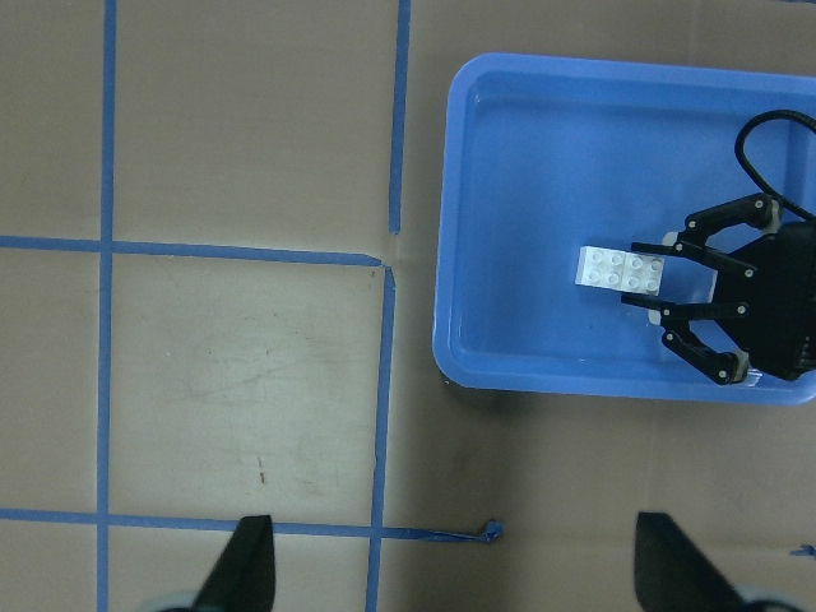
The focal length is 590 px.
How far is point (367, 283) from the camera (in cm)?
50.1
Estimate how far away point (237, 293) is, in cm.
50.0
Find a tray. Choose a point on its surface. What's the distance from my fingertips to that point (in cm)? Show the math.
Where the fingertips would meet: at (457, 520), depth ≈ 16.0 cm
Tray: at (570, 153), depth ≈ 49.5 cm
Ahead = object depth - fingertip depth = 49.5 - 16.0 = 33.5 cm
Right of the fingertips ≈ 12.1 cm
Down from the fingertips ≈ -18.7 cm
Total distance = √(ahead² + right² + down²) = √(33.5² + 12.1² + (-18.7)²) = 40.2 cm
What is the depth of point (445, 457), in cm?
51.5
